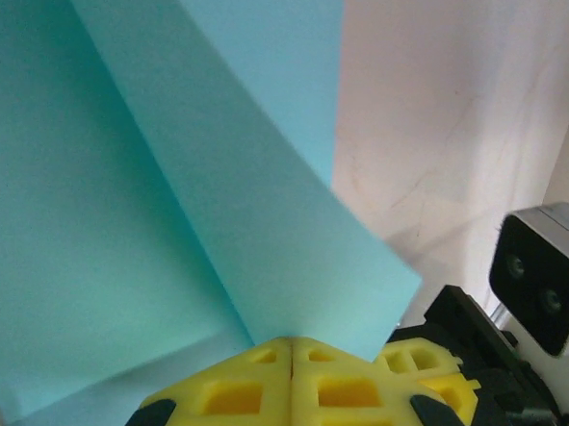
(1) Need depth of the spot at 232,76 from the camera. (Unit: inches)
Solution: About 3.3 inches
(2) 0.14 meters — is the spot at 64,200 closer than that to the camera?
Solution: Yep
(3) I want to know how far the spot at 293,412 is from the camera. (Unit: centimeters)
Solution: About 6.0 centimeters
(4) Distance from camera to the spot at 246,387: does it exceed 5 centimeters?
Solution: Yep
